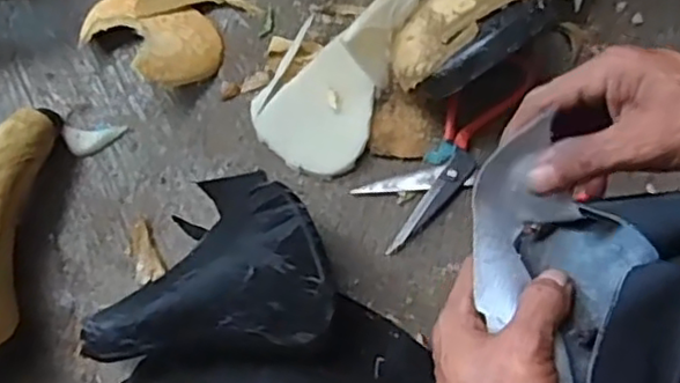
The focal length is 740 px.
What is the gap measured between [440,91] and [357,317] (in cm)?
19.7

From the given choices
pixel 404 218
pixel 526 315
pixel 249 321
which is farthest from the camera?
pixel 404 218

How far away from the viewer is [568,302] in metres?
0.387

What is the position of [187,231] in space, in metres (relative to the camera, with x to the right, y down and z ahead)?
(-0.130, 0.034, 0.633)

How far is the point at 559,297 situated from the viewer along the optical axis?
14.96 inches

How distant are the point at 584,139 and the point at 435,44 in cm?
20.5

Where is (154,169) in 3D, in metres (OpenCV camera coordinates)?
(-0.162, -0.019, 0.648)

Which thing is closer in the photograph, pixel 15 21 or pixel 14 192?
pixel 14 192

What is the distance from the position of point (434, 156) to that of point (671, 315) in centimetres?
30.6

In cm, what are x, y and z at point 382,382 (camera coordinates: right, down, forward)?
(3.4, 15.5, 59.9)

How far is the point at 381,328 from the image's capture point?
609 mm

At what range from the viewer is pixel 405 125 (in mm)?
636

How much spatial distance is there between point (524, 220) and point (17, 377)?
1.451 ft

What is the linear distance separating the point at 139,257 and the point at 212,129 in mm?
127

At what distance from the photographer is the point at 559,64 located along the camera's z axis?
64.5 cm

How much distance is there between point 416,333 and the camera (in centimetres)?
60.5

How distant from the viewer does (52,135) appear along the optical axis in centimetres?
62.2

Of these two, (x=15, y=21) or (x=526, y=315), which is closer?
(x=526, y=315)

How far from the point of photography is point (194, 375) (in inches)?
24.19

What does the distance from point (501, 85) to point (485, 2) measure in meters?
0.092

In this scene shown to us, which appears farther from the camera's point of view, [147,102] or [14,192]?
[147,102]

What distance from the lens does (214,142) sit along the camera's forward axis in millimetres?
651

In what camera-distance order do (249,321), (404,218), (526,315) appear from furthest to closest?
(404,218) > (249,321) > (526,315)
